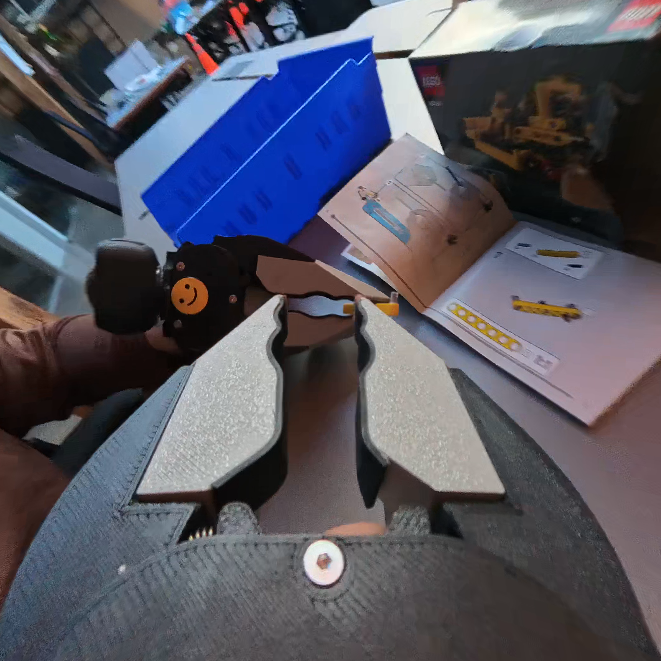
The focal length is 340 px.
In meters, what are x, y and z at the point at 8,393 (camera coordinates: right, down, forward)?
(-0.362, 0.071, 0.368)

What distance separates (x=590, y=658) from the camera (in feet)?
0.14

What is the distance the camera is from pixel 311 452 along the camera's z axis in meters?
0.24

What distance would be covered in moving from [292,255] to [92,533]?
0.657 ft

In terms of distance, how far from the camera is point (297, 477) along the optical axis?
23.6 cm

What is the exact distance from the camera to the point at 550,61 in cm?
15.9

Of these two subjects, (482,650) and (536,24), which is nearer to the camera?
(482,650)

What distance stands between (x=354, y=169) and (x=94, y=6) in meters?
7.14

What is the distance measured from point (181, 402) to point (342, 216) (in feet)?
0.74

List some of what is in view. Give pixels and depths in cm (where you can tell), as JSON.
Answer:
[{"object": "booklet", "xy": [551, 312], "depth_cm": 21.0}, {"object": "blue bin", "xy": [277, 148], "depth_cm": 33.7}, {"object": "yellow beam", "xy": [386, 308]}]

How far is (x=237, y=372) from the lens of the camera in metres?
0.09

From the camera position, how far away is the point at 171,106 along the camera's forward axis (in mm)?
2538

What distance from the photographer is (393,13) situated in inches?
25.91

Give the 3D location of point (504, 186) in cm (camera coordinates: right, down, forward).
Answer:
(12.9, -10.7, 25.5)

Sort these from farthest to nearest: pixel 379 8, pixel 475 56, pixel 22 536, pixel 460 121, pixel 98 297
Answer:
1. pixel 379 8
2. pixel 22 536
3. pixel 460 121
4. pixel 475 56
5. pixel 98 297

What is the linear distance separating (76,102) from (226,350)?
17.758 ft

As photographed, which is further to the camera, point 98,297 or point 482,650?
point 98,297

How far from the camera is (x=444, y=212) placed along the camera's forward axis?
25.1 cm
